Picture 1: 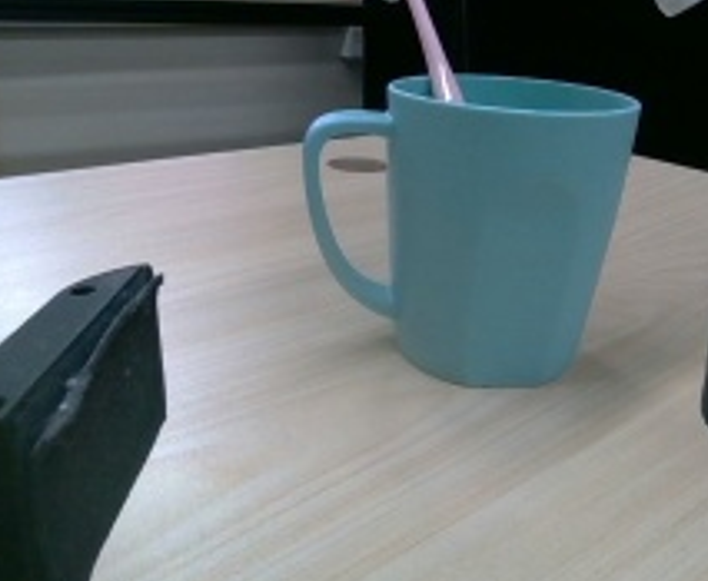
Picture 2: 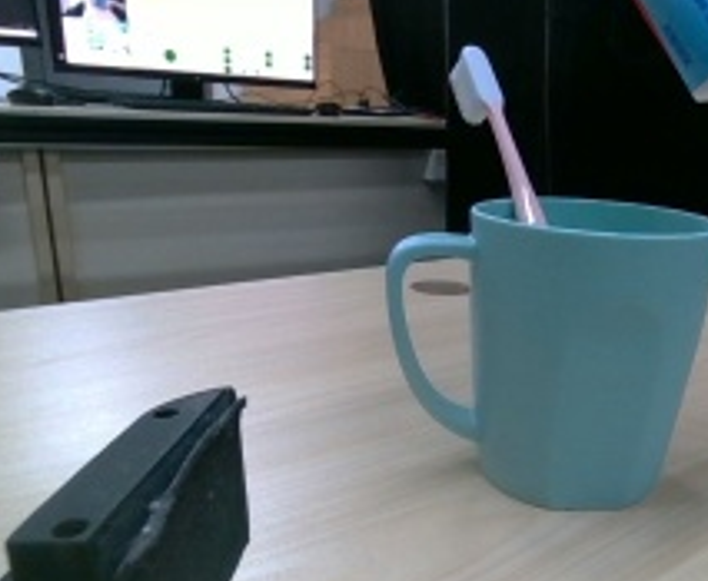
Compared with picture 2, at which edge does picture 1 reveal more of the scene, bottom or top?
bottom
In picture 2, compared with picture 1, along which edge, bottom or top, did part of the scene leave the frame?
bottom
